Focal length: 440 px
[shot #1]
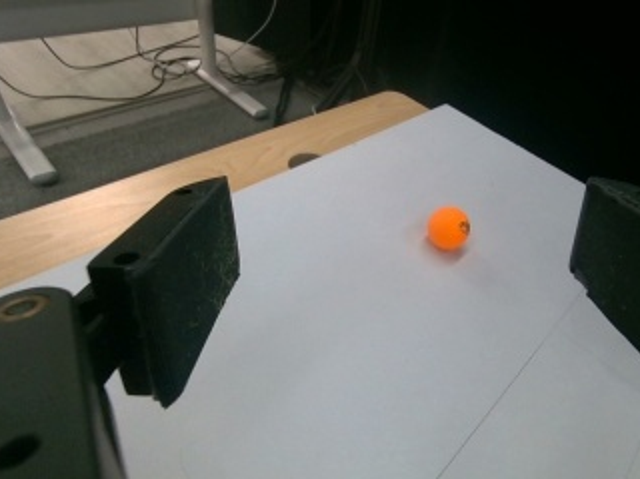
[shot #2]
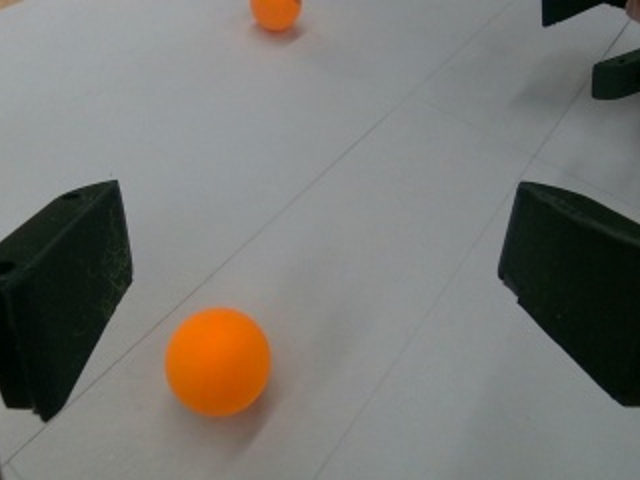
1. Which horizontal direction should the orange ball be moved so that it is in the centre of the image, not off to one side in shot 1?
left
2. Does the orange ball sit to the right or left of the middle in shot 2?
left
